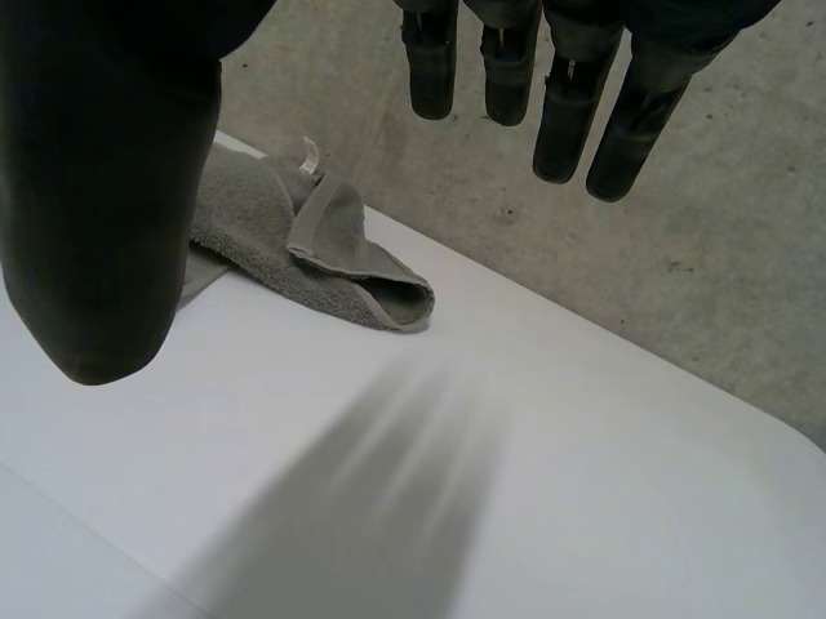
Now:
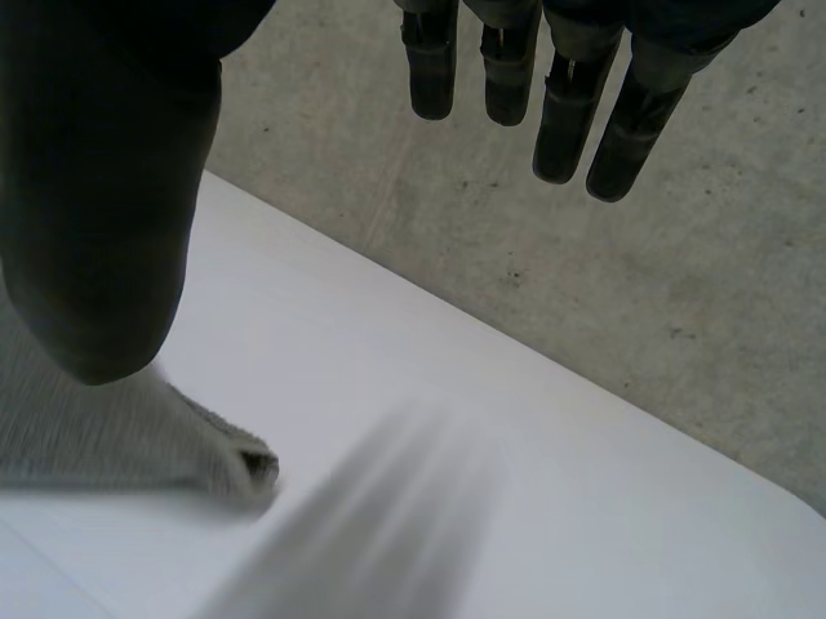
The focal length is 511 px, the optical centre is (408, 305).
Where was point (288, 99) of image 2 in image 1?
[266, 32]
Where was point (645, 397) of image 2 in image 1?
[642, 334]
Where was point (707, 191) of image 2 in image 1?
[709, 116]
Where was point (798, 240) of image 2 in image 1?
[801, 165]
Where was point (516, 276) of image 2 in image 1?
[510, 213]
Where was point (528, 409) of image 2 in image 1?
[525, 343]
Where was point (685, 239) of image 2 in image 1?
[685, 168]
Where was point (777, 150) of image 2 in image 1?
[783, 68]
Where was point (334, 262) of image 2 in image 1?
hidden
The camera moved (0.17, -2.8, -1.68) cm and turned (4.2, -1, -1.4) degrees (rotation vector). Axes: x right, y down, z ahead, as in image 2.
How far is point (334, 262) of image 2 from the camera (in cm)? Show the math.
Match in image 1: hidden, so can't triangulate
Depth by eye ≈ 66.4 cm
